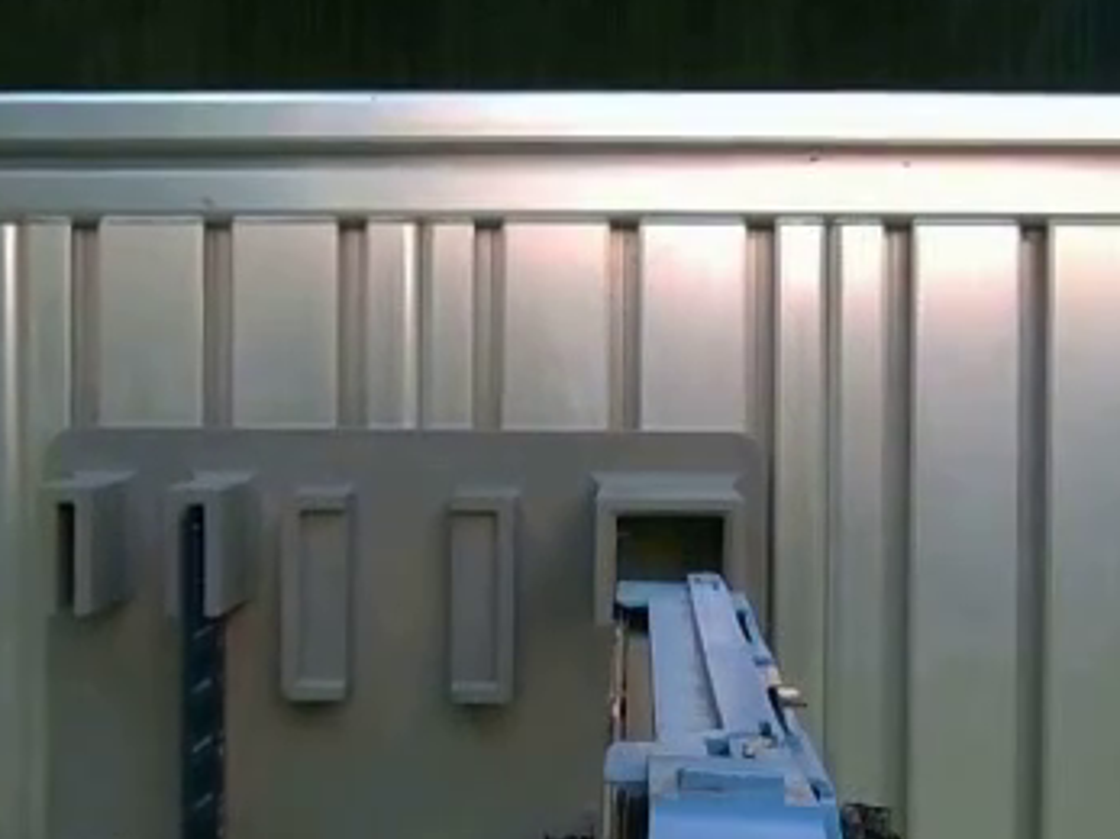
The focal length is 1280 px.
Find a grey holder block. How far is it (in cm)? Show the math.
Position in the image: (482, 511)
Edges: (482, 492), (482, 705)
Apparent span = 705 - 492 = 213 px
Physical span ≈ 5.9 cm
Distance from the camera = focal length · physical span / apparent span = 1280 · 5.9 / 213 = 35.5 cm
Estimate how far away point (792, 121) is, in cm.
37.0
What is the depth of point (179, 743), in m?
0.36
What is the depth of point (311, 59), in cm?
119.1
